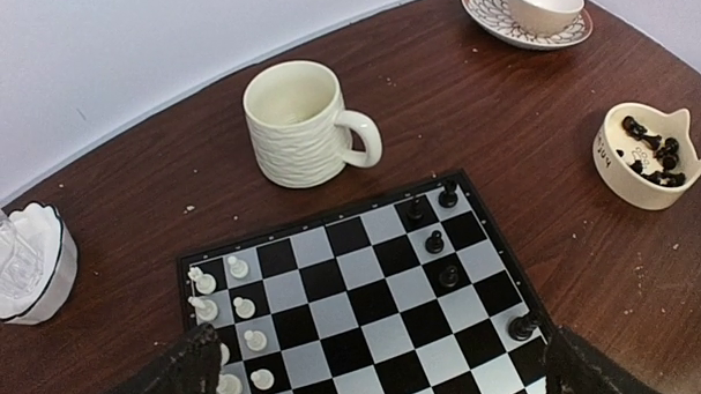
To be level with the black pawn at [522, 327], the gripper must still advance 12 cm.
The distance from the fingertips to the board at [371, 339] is 20 cm.
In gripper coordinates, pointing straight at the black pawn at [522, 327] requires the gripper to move down.
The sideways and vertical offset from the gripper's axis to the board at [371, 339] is 1 cm left and 15 cm down.
